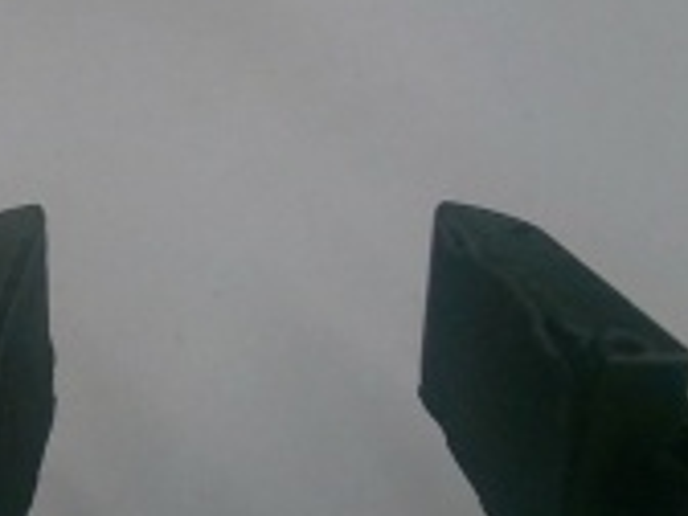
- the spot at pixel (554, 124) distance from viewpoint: 237 millimeters
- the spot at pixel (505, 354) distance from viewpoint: 86 millimeters
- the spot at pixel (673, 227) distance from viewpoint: 223 millimeters
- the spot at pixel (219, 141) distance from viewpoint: 208 millimeters
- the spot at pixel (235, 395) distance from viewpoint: 168 millimeters
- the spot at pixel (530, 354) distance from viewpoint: 82 millimeters
